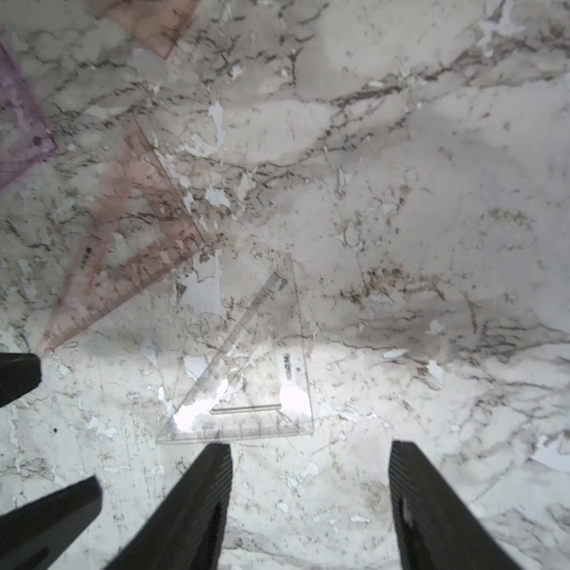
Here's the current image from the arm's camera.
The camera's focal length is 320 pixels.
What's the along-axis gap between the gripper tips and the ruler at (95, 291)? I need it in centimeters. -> Looking down the gripper's axis, the fingertips are behind the ruler at (95, 291) by 8.5 centimeters.
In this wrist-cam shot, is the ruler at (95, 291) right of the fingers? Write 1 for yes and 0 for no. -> 0
